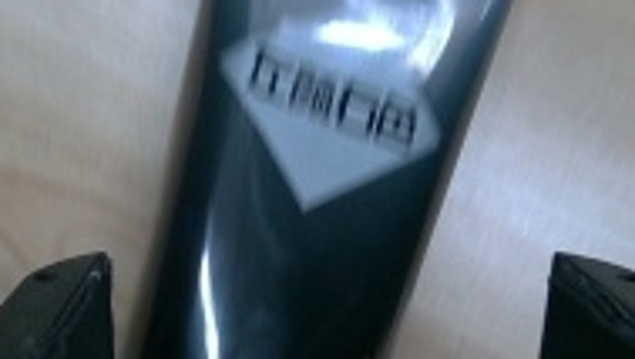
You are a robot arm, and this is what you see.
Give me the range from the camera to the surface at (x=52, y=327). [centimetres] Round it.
7cm
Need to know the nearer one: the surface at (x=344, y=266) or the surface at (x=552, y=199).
the surface at (x=344, y=266)
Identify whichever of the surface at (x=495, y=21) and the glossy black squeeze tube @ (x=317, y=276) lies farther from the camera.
the surface at (x=495, y=21)
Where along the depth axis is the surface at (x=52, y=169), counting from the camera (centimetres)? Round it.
14cm
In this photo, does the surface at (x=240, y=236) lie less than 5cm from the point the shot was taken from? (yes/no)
no
